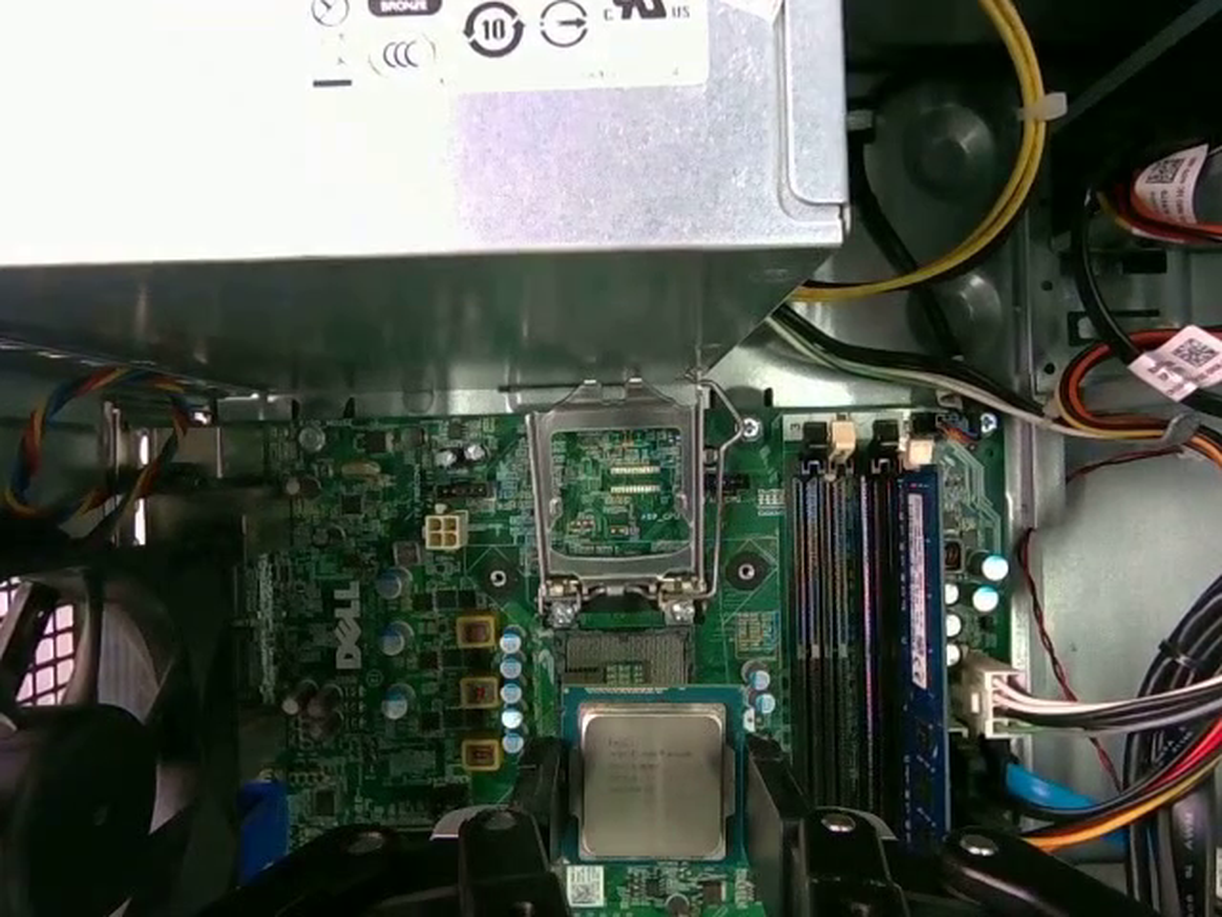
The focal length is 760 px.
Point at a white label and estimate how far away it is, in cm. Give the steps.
Pixel: (1165, 190)
Endpoints: (1162, 221), (1174, 155)
Size in the image = √((1174 − 1162)² + (221 − 155)²) = 67 px
Real size ≈ 1.4 cm
Distance = focal length × real size / size in the image = 760 × 1.4 / 67 = 15.9 cm
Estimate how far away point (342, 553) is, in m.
0.230
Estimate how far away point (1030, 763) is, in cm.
23.9
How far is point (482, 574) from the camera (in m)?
0.230
